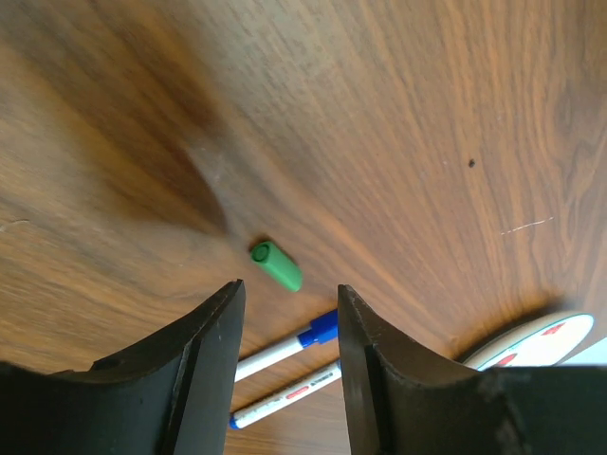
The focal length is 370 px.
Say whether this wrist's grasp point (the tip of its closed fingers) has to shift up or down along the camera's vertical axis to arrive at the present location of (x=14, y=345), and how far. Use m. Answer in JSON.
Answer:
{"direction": "down", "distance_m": 0.025}

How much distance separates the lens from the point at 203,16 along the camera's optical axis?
10.2 cm

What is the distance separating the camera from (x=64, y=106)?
0.343ft

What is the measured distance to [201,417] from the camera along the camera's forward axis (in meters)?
0.087

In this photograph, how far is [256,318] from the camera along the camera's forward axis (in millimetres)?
207

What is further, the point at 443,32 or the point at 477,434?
the point at 443,32

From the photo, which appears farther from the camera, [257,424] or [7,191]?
[257,424]

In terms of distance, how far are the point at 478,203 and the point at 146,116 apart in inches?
7.03

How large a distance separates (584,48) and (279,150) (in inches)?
5.69

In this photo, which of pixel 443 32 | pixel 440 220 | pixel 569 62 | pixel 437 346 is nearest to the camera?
pixel 443 32

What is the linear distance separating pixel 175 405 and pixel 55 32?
0.095 metres

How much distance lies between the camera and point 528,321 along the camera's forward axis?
15.56 inches

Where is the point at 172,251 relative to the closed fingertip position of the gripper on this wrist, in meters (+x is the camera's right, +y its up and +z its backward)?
(-0.049, 0.016, -0.005)

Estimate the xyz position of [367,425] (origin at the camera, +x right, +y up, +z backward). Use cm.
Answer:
(1.1, -3.8, -7.2)

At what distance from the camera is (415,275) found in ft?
0.788

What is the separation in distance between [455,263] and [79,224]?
21.8cm

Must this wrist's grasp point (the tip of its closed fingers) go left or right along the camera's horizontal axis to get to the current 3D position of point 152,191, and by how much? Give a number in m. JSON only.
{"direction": "left", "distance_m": 0.048}

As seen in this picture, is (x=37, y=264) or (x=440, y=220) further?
(x=440, y=220)

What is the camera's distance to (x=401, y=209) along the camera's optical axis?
0.623 feet

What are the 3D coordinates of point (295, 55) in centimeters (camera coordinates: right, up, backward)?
(-0.5, 5.7, -11.9)

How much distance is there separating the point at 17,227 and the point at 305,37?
0.114 metres

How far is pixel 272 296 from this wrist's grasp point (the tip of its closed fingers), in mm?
53

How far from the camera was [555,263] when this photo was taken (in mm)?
316

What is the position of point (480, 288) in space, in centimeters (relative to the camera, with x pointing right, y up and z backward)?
(13.6, -4.6, -29.3)

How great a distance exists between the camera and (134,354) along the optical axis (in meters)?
0.078

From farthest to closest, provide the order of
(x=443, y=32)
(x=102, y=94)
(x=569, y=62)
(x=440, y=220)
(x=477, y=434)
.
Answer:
1. (x=440, y=220)
2. (x=569, y=62)
3. (x=443, y=32)
4. (x=102, y=94)
5. (x=477, y=434)

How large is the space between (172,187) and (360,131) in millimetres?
76
